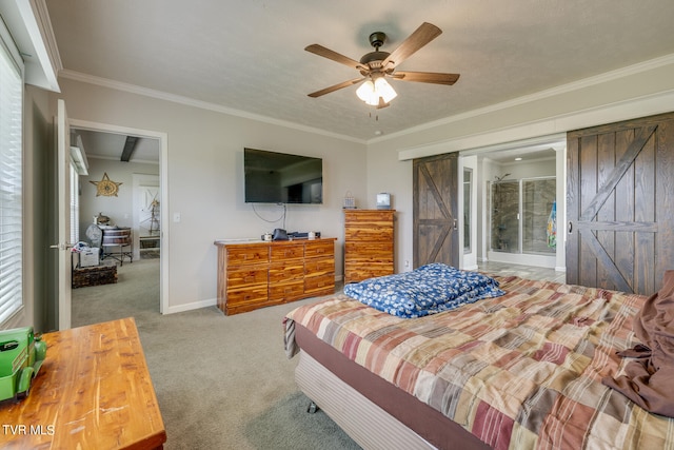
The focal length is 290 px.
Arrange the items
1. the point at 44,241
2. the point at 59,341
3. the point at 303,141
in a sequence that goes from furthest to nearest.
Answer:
the point at 303,141, the point at 44,241, the point at 59,341

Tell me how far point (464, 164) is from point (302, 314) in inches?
216

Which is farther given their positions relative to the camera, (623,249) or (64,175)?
(623,249)

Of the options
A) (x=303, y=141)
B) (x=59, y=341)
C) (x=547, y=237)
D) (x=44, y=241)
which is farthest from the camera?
(x=547, y=237)

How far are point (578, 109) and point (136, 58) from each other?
14.5 feet

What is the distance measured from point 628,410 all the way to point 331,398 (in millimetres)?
1180

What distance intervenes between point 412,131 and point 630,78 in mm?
2512

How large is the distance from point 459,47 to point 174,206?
11.3ft

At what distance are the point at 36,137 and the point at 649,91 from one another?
17.5ft

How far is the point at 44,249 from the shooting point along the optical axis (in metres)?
2.62

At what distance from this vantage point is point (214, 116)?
383cm

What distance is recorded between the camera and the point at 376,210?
4812 mm

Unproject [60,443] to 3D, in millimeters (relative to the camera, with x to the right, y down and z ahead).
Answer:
(-712, 562, 760)

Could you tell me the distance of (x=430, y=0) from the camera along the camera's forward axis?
1.95 meters

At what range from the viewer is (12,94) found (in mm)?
1865

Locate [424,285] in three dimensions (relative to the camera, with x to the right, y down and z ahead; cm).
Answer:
(56, 38, 188)

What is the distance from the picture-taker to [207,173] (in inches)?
150

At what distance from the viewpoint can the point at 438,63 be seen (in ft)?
9.02

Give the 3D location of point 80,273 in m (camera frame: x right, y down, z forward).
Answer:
(-4.16, 0.79, 4.78)

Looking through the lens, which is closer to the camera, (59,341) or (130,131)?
(59,341)

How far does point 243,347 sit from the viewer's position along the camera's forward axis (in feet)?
8.81

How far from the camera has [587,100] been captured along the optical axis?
3082mm

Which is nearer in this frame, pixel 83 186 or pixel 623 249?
pixel 623 249
